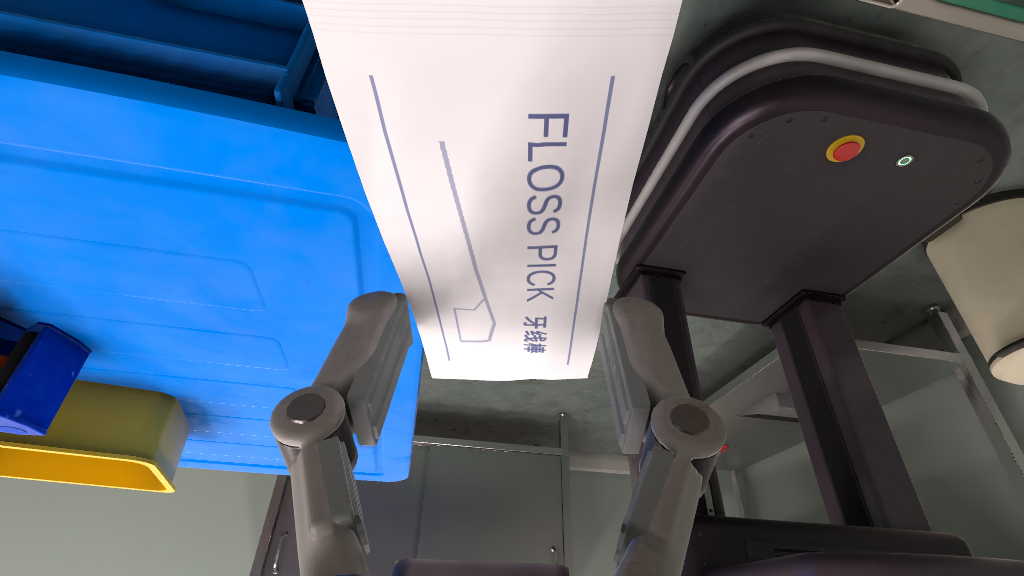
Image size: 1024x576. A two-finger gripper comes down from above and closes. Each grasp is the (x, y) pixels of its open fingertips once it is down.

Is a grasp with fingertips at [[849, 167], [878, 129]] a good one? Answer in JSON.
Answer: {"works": false, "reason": "slips"}

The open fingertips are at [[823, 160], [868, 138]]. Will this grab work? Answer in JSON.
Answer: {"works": true}

